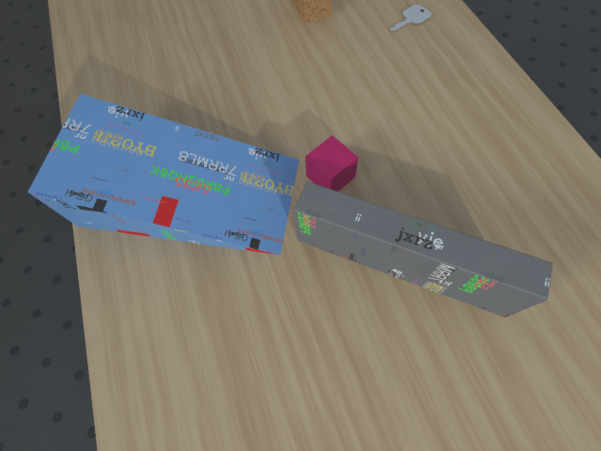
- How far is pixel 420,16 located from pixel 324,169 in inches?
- 7.9 inches.
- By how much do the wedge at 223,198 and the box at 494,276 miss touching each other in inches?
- 0.4 inches.
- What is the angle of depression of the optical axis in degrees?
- 65 deg.
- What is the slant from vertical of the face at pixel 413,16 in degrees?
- 89 deg.
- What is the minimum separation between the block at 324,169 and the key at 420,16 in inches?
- 5.7 inches.
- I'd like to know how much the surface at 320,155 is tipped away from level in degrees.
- 0 deg.
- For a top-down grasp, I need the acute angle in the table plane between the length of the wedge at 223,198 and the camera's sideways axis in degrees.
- 9 deg.
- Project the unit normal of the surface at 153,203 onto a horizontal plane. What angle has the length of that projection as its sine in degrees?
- 19 deg.
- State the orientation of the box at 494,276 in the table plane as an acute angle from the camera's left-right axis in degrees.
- 23 deg.
